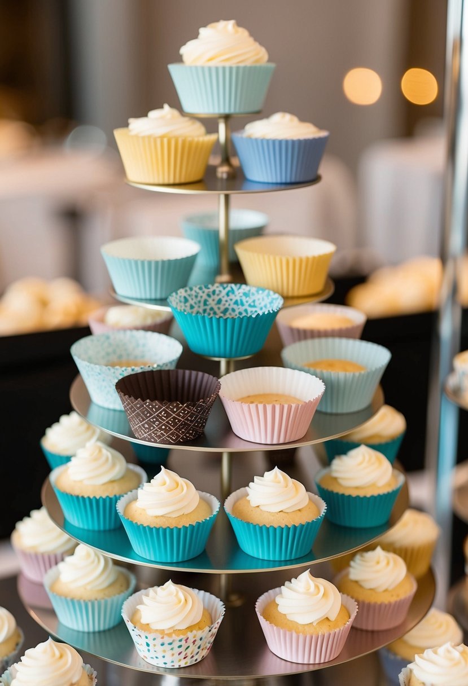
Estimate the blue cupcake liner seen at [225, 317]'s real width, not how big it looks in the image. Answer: 66 millimeters
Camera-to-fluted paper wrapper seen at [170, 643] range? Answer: 812 millimeters
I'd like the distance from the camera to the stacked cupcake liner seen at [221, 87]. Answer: 873 millimeters
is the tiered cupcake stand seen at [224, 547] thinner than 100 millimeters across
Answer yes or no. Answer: no
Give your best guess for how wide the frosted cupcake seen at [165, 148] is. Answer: 63 millimeters
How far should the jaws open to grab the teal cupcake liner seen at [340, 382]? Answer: 68 millimeters
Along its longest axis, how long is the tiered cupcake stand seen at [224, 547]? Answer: 367 millimeters
